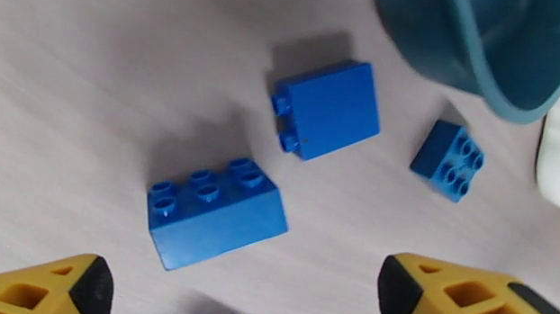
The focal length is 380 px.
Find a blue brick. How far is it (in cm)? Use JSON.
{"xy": [325, 107], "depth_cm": 14.6}
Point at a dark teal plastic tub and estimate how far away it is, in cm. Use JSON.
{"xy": [490, 41], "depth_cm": 18.2}
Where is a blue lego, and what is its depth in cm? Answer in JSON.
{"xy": [450, 158], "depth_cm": 16.5}
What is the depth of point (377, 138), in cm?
17.2
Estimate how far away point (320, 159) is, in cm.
16.6
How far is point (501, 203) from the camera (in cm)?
21.2
